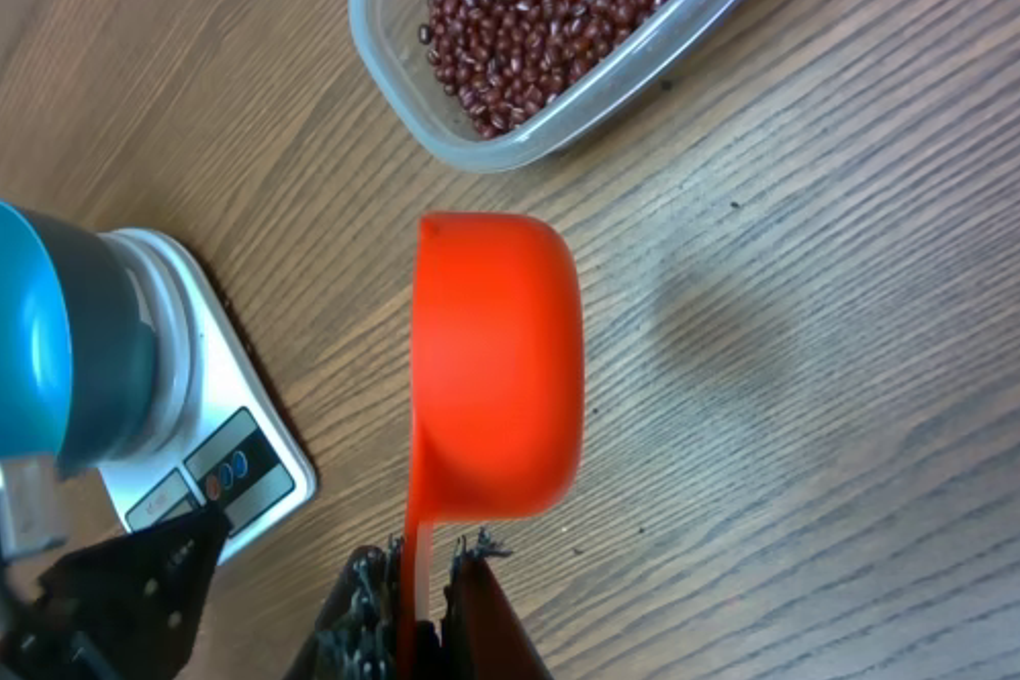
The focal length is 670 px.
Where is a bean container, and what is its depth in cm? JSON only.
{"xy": [411, 82], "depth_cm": 26.2}
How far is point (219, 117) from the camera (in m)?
0.403
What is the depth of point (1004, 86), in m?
0.218
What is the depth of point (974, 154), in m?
0.223
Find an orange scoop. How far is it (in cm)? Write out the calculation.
Position in the image: (497, 303)
Edges: (412, 446), (578, 453)
Span in the image = sqrt((578 - 412)^2 + (453 - 446)^2) = 166 px
Actual span: about 2.4 cm
Depth = focal length * actual span / span in the image = 670 * 2.4 / 166 = 9.7 cm
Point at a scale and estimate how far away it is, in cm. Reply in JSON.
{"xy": [211, 454], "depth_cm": 38.8}
